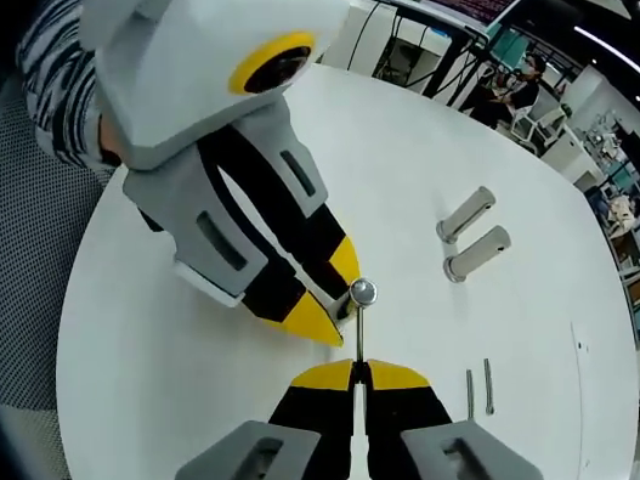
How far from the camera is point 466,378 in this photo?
16.1 cm

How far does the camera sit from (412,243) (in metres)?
0.217

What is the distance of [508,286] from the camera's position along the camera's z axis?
22.1cm

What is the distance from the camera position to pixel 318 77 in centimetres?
34.8

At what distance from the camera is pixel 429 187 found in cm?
26.5

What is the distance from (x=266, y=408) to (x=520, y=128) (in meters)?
2.632

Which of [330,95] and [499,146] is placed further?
[499,146]

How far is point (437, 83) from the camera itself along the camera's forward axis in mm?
587

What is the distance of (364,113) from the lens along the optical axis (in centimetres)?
31.5

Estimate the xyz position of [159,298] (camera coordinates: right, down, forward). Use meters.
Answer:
(-0.110, 0.038, 0.147)

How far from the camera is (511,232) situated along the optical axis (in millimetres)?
271

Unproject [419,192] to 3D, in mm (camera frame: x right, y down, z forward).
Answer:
(105, -51, 256)

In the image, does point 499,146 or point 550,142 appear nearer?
point 499,146

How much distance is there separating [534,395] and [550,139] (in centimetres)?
343.7

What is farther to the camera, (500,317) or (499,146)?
(499,146)

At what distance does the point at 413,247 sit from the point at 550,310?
227mm

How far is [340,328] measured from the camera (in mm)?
166

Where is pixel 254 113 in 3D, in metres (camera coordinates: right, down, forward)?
(-0.031, -0.057, 0.105)

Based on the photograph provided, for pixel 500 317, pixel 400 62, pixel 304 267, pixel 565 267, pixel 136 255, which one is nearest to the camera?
pixel 304 267

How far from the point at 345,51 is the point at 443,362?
2037 millimetres

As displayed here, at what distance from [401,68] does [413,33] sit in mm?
678

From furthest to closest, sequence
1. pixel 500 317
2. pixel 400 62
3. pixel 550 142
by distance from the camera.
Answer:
pixel 550 142 > pixel 400 62 > pixel 500 317

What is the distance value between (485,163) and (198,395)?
1.516ft
